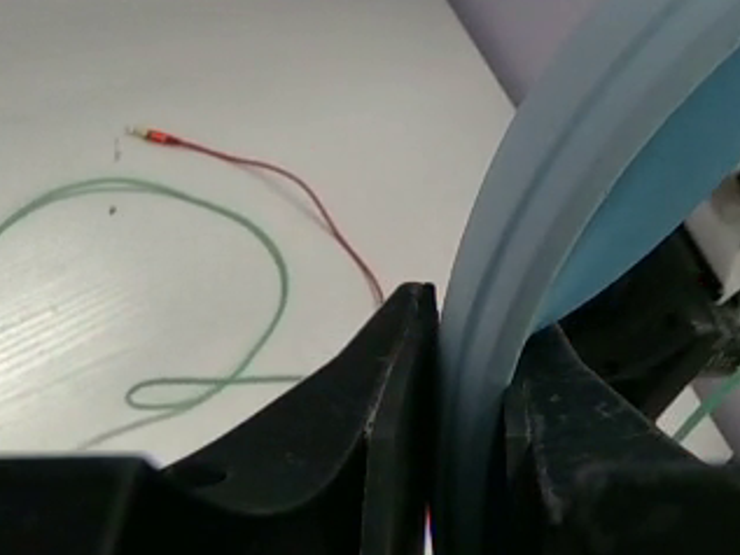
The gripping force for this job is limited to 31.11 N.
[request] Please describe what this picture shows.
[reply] A black gripper holds a curved blue-grey object above a white surface where a thin green cord and a red cable are lying.
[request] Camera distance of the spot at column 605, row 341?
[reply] 38.4 centimetres.
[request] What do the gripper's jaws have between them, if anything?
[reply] A curved, pale blue-grey object
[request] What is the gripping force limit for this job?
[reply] 31.11 N
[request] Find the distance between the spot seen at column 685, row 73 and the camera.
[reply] 9.0 centimetres.
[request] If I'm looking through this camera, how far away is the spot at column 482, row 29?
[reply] 95.4 centimetres.
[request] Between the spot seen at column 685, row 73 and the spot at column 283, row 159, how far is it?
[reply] 64.7 centimetres.
